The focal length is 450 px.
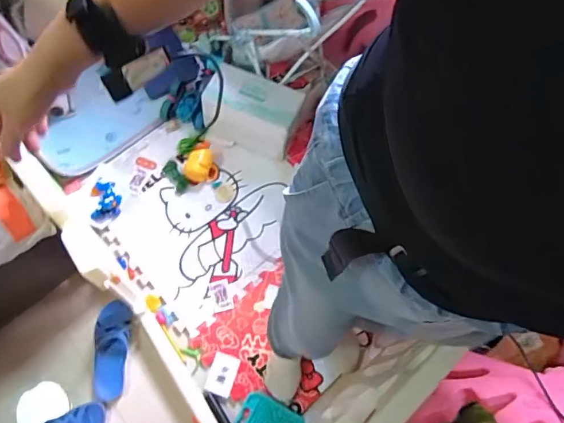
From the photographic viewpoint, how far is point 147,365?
4.086ft

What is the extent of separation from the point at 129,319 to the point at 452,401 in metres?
0.827

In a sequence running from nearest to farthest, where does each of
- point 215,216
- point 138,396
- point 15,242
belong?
point 15,242 < point 138,396 < point 215,216

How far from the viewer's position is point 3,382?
1.154m

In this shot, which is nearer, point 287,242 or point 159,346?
point 287,242

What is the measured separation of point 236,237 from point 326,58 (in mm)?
698

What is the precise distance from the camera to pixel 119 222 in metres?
1.369

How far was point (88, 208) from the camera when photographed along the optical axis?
1359mm

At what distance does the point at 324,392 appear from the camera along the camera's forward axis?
4.070 ft

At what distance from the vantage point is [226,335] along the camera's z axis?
1.272 meters

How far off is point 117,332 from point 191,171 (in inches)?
21.30

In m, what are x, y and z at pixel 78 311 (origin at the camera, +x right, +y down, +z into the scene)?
(-0.592, 0.292, 1.252)

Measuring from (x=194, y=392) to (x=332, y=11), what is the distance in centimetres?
111.2

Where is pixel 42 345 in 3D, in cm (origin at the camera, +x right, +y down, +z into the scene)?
(-67.8, 37.8, 120.5)

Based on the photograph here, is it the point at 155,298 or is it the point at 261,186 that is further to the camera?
the point at 261,186

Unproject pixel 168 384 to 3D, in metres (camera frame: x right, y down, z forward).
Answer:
(-0.319, 0.483, 1.232)

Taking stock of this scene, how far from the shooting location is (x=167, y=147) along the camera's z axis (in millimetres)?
1463

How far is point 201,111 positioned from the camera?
148.2 centimetres

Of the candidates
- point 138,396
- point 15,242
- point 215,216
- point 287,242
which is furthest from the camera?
point 215,216

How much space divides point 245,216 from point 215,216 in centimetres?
9.3

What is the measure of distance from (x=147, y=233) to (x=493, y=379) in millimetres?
973

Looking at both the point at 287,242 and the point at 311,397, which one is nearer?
the point at 287,242

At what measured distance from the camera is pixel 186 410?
1.213m
